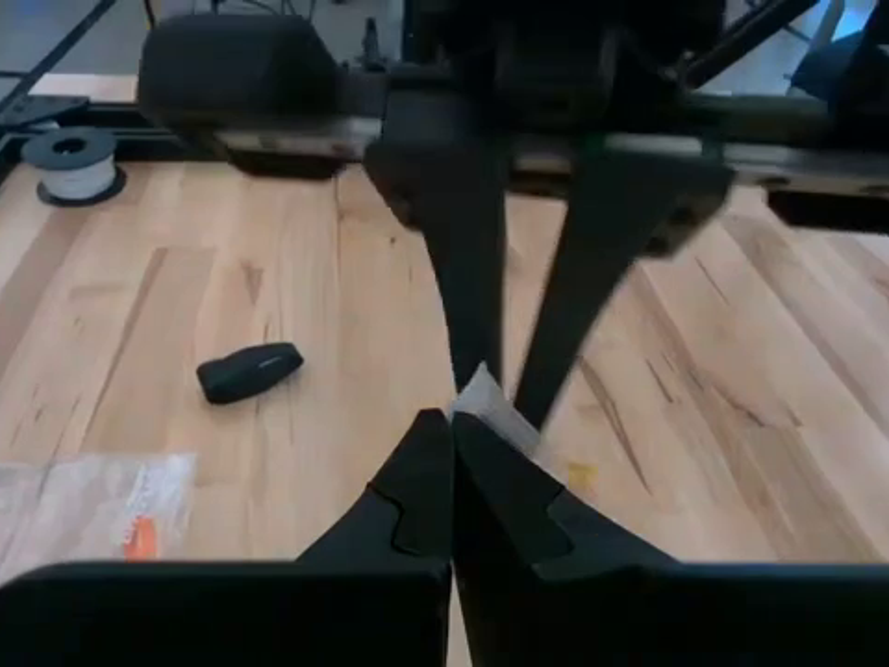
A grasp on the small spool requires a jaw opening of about 5.3 cm.
